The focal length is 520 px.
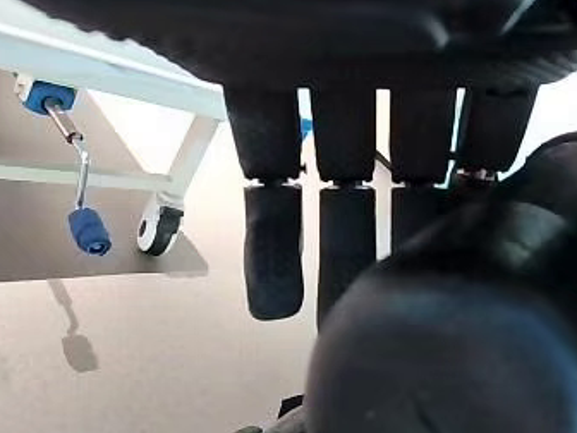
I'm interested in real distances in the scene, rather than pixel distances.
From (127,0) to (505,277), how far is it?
5.3cm

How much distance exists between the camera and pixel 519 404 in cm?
4.9

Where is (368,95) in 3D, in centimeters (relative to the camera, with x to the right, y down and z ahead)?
(1.7, -2.6, 11.3)

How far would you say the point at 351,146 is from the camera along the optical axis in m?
0.125

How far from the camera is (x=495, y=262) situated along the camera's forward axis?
0.058 m

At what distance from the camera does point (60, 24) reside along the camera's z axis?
61.3 cm

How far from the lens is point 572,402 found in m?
0.047

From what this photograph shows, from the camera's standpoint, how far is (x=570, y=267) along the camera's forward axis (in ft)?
0.197

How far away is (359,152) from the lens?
126 mm

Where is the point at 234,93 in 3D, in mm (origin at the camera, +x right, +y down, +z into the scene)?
(-11, -27, 124)

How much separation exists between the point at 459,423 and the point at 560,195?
0.130 feet

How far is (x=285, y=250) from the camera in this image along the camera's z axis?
0.145m

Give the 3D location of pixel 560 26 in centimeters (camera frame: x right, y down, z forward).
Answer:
(3.6, -2.6, 6.6)

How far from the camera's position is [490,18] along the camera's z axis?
0.062 meters
